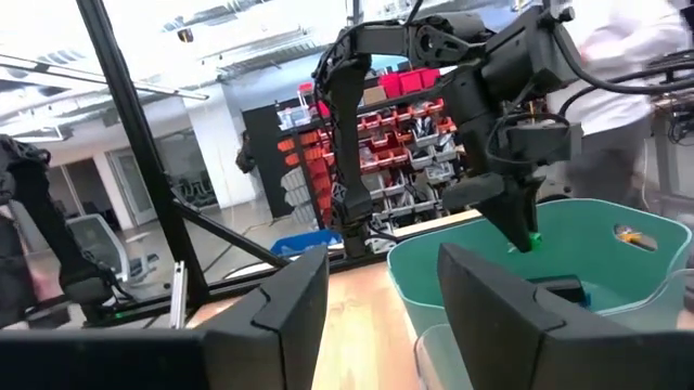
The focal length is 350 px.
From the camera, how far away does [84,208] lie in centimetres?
453.9

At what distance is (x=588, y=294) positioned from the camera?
437mm

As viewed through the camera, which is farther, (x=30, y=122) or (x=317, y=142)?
(x=30, y=122)

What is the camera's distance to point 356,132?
64.4 cm

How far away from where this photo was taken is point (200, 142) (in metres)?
4.922

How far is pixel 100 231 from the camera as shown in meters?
2.975

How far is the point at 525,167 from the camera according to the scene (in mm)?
361

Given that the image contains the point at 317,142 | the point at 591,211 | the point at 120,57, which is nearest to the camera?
the point at 591,211

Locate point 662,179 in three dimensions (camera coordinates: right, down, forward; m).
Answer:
(2.415, -0.132, 2.665)

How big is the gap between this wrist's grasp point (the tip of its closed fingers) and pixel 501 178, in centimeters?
28.5

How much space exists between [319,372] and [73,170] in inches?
212.09

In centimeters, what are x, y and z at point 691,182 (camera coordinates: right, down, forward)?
(255.7, -10.3, 258.5)

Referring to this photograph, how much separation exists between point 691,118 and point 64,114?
6.284m

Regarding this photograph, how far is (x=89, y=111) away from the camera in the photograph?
4445 millimetres

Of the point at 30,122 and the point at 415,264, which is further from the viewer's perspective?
the point at 30,122

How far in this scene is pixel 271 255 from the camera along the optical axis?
0.740 metres

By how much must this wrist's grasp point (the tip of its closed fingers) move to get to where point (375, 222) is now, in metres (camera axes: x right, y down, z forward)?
(0.057, 0.046, 0.757)

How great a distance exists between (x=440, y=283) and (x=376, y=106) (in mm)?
2223

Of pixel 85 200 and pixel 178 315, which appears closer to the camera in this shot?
pixel 178 315

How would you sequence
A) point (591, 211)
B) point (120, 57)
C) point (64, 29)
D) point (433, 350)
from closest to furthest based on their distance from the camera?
1. point (433, 350)
2. point (591, 211)
3. point (120, 57)
4. point (64, 29)

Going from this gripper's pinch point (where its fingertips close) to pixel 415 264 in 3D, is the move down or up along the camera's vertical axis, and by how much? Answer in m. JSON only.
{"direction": "down", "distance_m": 0.076}

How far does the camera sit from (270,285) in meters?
0.075

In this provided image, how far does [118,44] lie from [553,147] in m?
0.775

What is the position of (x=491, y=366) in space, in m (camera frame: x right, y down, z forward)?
(0.031, 0.036, 0.074)

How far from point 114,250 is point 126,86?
2894mm

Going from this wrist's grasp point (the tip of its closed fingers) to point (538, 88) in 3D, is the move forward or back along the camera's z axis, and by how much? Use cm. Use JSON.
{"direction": "forward", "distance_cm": 21.6}

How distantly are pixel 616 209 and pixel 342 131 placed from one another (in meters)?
0.417
